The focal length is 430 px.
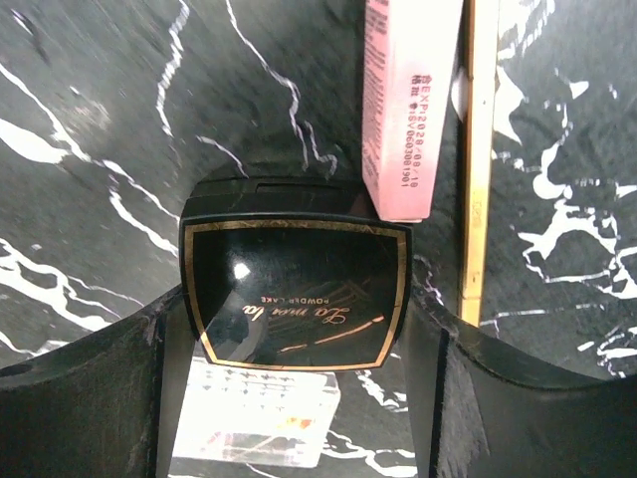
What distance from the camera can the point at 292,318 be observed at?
0.131 meters

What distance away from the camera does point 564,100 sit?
0.110m

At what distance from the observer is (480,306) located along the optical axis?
0.155 m

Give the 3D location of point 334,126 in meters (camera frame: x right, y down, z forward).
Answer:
(0.004, -0.030, 0.115)

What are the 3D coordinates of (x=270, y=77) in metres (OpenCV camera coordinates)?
(-0.012, -0.040, 0.107)

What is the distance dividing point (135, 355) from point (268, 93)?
7.0 cm

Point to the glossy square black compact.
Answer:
[295,284]

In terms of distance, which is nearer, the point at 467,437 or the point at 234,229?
the point at 467,437

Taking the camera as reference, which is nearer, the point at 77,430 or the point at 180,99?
the point at 77,430

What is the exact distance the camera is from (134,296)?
6.03 inches

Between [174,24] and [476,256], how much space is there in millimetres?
104

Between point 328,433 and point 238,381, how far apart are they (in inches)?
2.41

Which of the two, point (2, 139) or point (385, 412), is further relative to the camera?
point (385, 412)

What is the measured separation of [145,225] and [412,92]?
9.0 cm

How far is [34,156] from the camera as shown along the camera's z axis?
0.394ft

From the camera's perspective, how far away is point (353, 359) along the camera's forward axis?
5.59 inches

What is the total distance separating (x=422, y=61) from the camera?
0.084 meters

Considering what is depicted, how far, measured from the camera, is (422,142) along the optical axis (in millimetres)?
96
